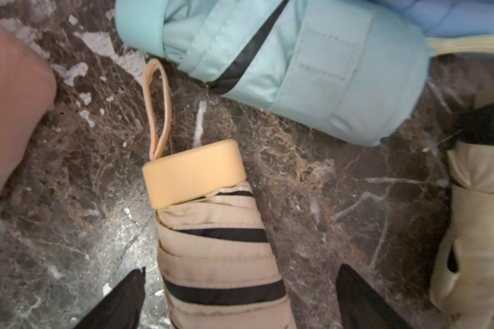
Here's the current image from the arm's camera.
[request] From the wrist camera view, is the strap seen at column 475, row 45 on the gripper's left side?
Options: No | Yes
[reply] No
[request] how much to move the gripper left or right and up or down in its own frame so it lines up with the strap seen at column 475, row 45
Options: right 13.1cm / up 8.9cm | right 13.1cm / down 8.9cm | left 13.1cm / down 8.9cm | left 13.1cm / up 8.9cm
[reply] right 13.1cm / up 8.9cm
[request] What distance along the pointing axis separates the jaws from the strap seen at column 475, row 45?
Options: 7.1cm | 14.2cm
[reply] 7.1cm
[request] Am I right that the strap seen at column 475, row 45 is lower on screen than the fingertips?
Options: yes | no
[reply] no
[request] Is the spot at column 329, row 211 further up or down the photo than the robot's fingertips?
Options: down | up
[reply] up
